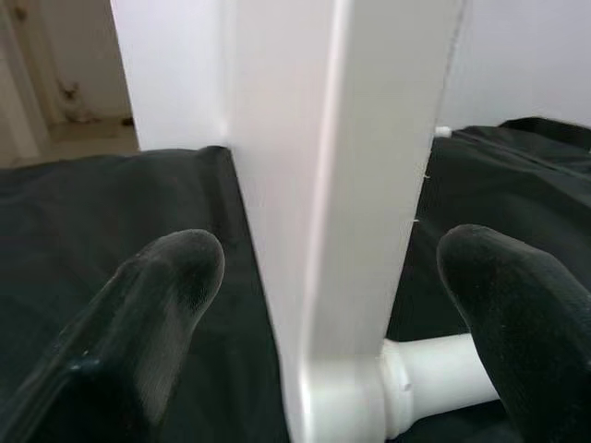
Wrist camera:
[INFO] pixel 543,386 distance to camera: 6.5 cm.
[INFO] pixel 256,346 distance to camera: 22.9 cm.
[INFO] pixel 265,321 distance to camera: 24.8 cm.
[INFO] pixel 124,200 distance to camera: 40.7 cm.
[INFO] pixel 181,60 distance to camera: 53.3 cm.
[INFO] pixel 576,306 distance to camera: 6.3 cm.
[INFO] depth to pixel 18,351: 21.8 cm.
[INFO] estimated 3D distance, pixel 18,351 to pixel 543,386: 26.1 cm.
